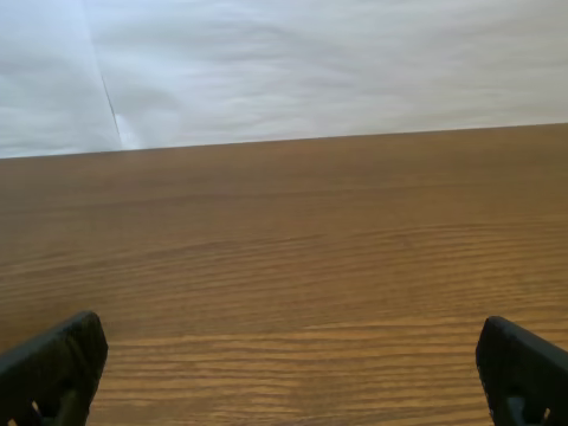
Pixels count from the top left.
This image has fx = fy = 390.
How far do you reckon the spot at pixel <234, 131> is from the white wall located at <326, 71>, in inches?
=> ~6.7in
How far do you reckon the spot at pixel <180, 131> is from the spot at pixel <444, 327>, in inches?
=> ~19.1in
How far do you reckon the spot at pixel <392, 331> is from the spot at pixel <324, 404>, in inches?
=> ~3.2in
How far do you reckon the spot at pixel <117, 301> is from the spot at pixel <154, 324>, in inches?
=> ~2.0in
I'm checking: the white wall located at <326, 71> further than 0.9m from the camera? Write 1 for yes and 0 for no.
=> 0
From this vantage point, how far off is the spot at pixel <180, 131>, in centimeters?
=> ~62.2cm
